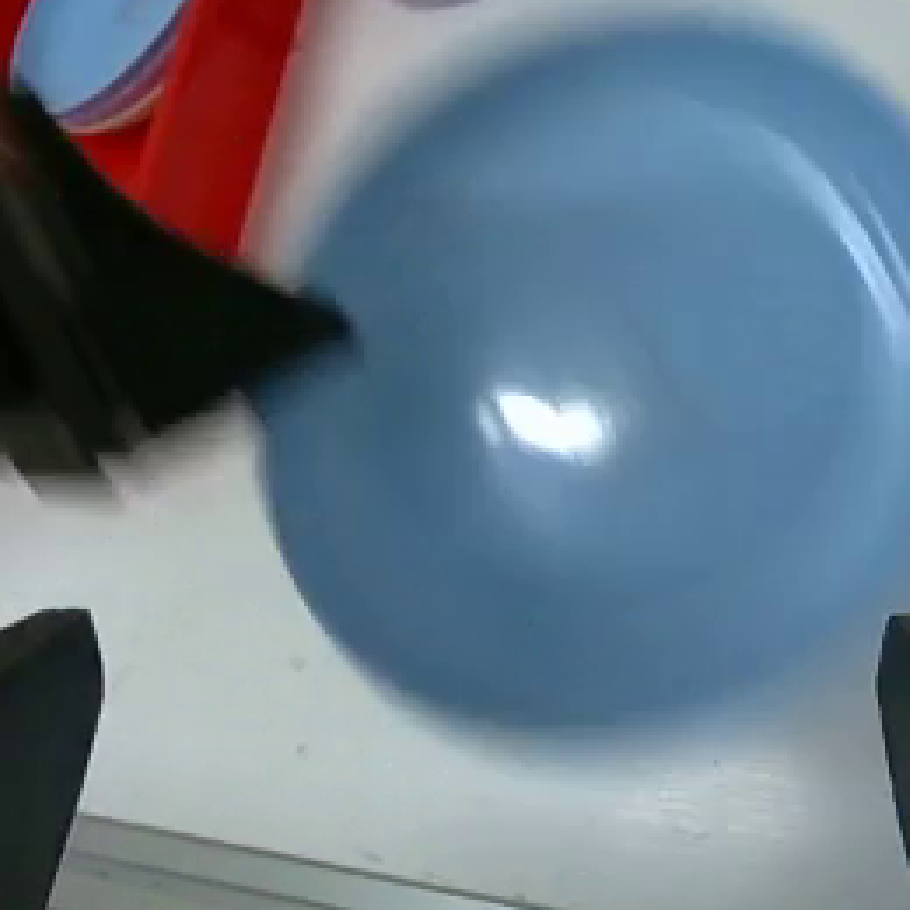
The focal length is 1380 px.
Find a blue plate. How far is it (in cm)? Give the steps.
Position in the image: (638, 446)
Opposite edges: (518, 59), (730, 693)
Size in pixels = √((730 − 518)² + (693 − 59)²) = 669 px
Real size ≈ 17.0 cm
Distance from the camera = focal length × real size ÷ size in pixels = 1380 × 17.0 ÷ 669 = 35.1 cm
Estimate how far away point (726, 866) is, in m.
0.471
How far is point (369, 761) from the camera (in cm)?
57.8
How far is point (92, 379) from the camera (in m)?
0.303
